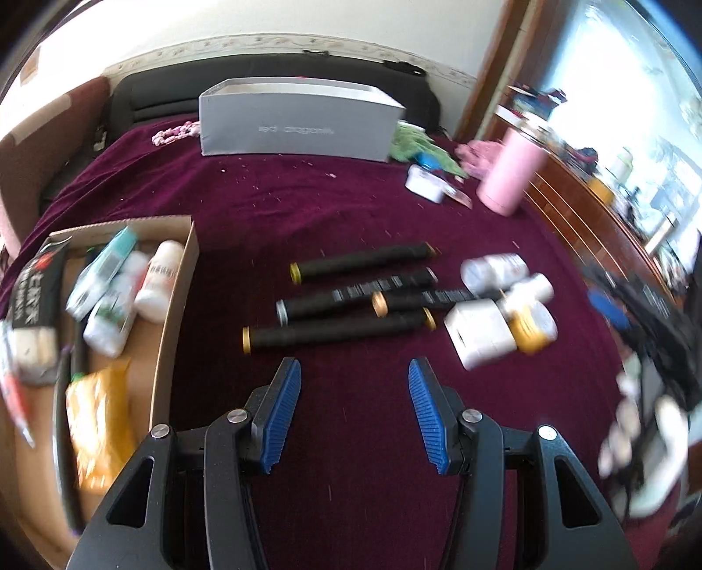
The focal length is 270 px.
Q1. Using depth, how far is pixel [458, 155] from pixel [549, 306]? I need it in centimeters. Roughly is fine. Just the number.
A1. 37

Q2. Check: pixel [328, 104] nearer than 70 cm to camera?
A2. Yes.

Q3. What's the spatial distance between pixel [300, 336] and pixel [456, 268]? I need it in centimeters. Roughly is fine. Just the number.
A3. 18

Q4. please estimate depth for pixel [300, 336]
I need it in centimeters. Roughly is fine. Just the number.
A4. 18

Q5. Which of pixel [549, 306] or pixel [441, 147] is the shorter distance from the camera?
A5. pixel [549, 306]

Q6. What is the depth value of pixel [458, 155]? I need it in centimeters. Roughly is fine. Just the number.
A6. 48

